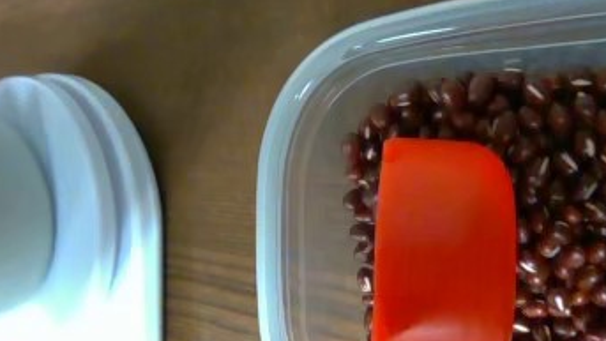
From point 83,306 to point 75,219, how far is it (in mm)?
42

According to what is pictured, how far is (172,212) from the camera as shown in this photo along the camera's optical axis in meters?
0.300

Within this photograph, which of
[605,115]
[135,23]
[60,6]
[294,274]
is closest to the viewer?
[605,115]

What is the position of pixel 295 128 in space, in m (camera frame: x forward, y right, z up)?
(0.155, -0.001, 0.011)

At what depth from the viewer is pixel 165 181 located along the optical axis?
303 mm

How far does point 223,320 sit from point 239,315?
1.2 cm

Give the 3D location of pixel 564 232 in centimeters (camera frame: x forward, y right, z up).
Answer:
(13.3, 6.4, -1.5)

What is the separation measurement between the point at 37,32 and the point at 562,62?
33.7 cm

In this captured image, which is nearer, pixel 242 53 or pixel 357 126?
pixel 357 126

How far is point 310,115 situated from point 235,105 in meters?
0.124

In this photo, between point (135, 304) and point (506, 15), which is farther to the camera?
point (135, 304)

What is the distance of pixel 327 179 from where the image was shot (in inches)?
6.66

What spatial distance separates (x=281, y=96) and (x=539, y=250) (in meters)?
0.077

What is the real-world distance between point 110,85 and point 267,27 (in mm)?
115

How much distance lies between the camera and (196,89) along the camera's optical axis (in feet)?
0.948

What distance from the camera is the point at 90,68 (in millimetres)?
343

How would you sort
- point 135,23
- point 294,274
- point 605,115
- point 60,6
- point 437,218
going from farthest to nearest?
1. point 60,6
2. point 135,23
3. point 294,274
4. point 605,115
5. point 437,218

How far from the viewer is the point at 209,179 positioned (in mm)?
284

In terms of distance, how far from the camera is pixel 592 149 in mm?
129

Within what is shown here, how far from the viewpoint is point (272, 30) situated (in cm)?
25.9

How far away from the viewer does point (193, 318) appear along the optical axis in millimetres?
291

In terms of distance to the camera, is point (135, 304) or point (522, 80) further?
point (135, 304)

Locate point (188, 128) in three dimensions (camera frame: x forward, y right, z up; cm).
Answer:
(29.3, -5.5, 2.0)
